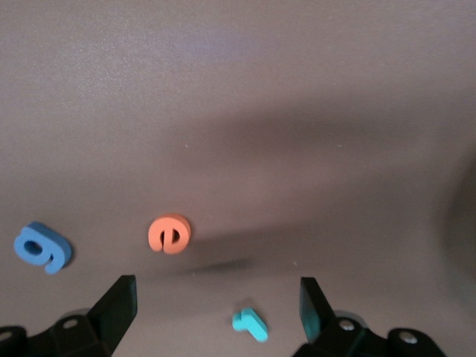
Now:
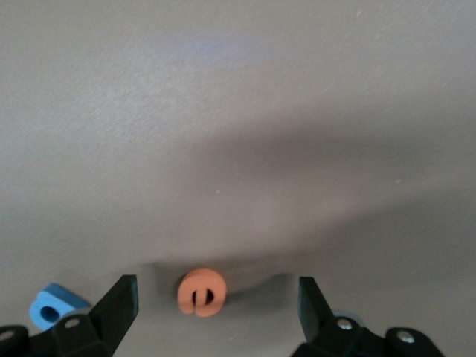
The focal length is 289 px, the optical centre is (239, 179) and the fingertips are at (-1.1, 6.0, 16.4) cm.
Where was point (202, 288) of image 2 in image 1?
[169, 228]
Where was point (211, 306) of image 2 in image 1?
[177, 245]
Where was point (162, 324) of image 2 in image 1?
[134, 259]
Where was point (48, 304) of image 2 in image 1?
[31, 239]
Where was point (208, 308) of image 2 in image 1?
[174, 246]
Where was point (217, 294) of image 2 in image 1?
[182, 234]
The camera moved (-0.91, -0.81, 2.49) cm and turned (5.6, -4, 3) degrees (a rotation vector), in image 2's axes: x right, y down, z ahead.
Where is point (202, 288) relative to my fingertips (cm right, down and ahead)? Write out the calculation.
In image 1: (169, 228)
Lens distortion: small
Corrected for the turn = (169, 228) rotated by (-5.6, 4, -3) degrees = (192, 260)
Shift in y = 260 - 288 = -28 px
Pixels from centre = 260 - 179 = 81 px
Depth = (focal length * move down - pixels from centre * move ahead) / shift = (289 * (-0.81) - 81 * 2.49) / (-28) = (-234.09 - 201.69) / (-28) = -435.78 / (-28) = 15.6 cm
Right of the camera = (x - centre x) * depth / focal length = (202 - 239) * 15.6 / 289 = -2.0 cm
Down from the camera = (y - centre y) * depth / focal length = (288 - 179) * 15.6 / 289 = 5.9 cm
Offset = (right, down, depth) - fingertips = (-2.0, 5.9, 15.6) - (-1.1, 6.0, 16.4) = (-0.9, -0.1, -0.8) cm
Between the fingers? yes
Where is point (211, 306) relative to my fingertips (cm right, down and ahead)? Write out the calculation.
In image 1: (177, 245)
Lens distortion: small
Corrected for the turn = (177, 245) rotated by (-5.6, 4, -3) degrees = (201, 277)
Shift in y = 277 - 306 = -29 px
Pixels from centre = 277 - 179 = 98 px
Depth = (focal length * move down - pixels from centre * move ahead) / shift = (289 * (-0.81) - 98 * 2.49) / (-29) = (-234.09 - 244.02) / (-29) = -478.11 / (-29) = 16.5 cm
Right of the camera = (x - centre x) * depth / focal length = (211 - 239) * 16.5 / 289 = -1.6 cm
Down from the camera = (y - centre y) * depth / focal length = (306 - 179) * 16.5 / 289 = 7.3 cm
Offset = (right, down, depth) - fingertips = (-1.6, 7.3, 16.5) - (-1.1, 6.0, 16.4) = (-0.5, 1.3, 0.1) cm
Between the fingers? maybe
